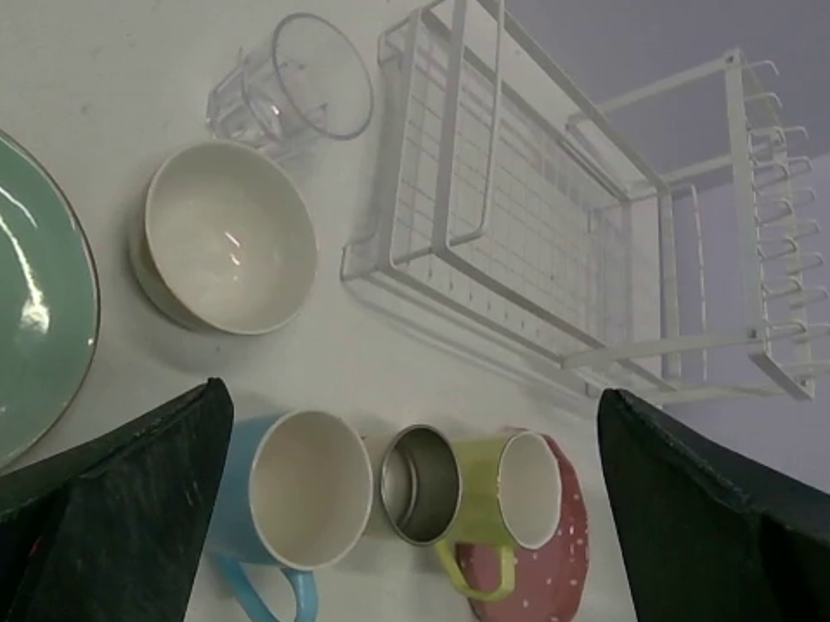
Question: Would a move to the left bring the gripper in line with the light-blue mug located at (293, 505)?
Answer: yes

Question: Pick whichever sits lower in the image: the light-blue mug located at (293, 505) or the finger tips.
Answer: the light-blue mug located at (293, 505)

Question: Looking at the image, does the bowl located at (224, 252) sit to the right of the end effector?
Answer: no

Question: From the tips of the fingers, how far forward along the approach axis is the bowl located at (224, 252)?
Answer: 240 mm

